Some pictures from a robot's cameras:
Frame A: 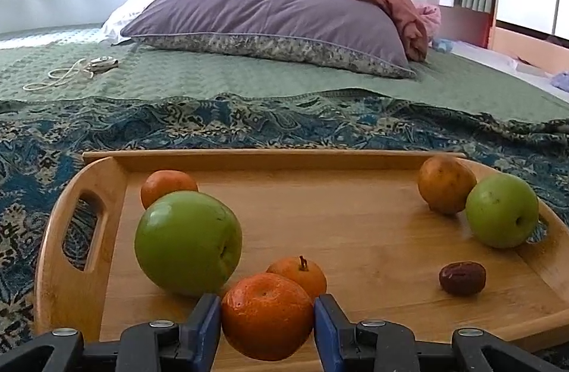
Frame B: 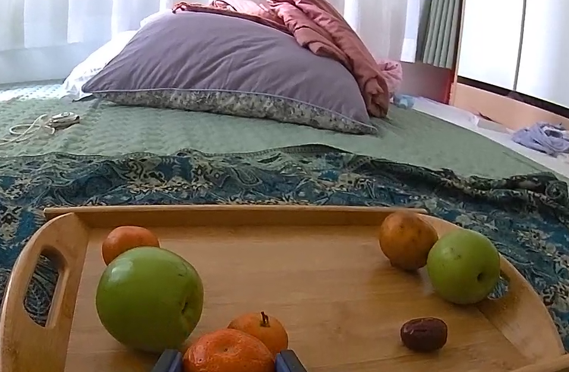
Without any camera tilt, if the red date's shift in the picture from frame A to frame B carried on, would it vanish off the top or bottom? bottom
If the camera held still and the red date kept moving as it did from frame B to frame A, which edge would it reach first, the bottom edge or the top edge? the top edge
